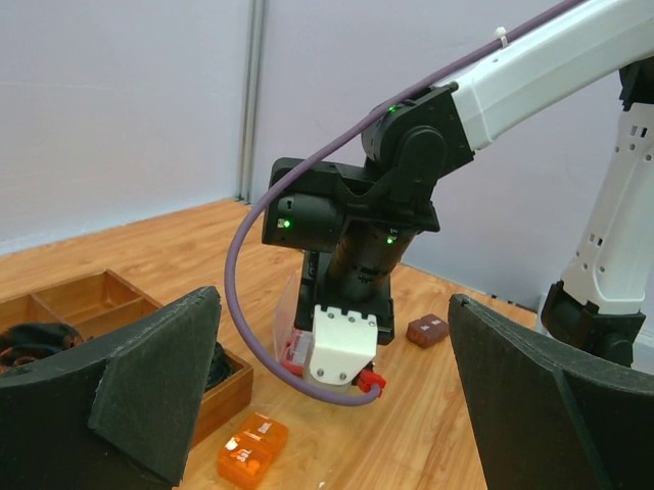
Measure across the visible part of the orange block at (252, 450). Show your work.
Real size ≈ 4.1 cm
Edge pixels: (232, 437), (272, 464)
Size in the image = √((272 − 232)² + (464 − 437)²) = 48 px
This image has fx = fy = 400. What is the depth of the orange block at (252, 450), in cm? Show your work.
Depth = focal length × real size / size in the image = 400 × 4.1 / 48 = 34.2 cm
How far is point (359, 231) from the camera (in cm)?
32.5
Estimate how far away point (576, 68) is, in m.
0.286
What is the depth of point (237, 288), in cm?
60.4
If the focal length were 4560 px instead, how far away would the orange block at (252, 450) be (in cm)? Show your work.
Depth = focal length × real size / size in the image = 4560 × 4.1 / 48 = 389.5 cm
